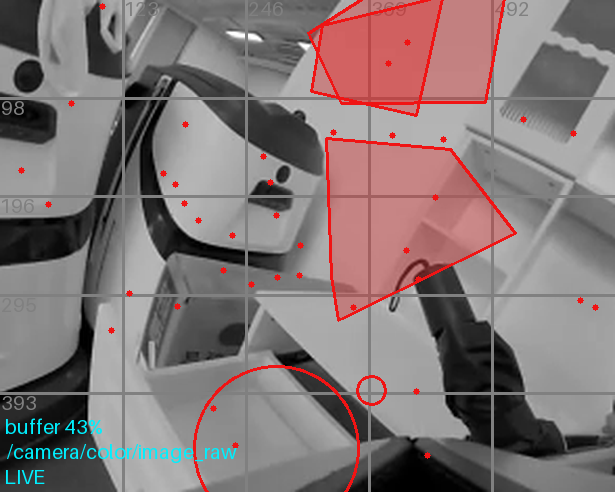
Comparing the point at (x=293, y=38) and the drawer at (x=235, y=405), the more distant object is the point at (x=293, y=38).
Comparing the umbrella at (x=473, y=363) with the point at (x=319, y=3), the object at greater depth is the point at (x=319, y=3).
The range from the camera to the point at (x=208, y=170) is 0.843 m.
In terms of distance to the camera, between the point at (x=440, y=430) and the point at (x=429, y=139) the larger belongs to the point at (x=429, y=139).
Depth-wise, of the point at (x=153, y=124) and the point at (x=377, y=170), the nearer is the point at (x=153, y=124).
